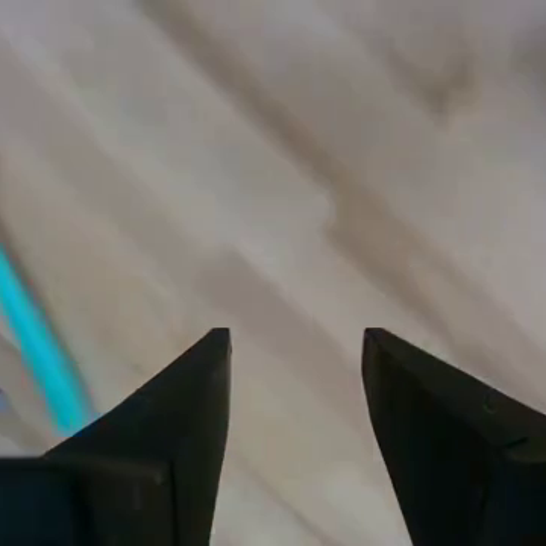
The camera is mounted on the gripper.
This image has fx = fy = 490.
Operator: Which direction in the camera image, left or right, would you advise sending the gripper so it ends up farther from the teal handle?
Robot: right
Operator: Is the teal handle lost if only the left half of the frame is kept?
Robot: no
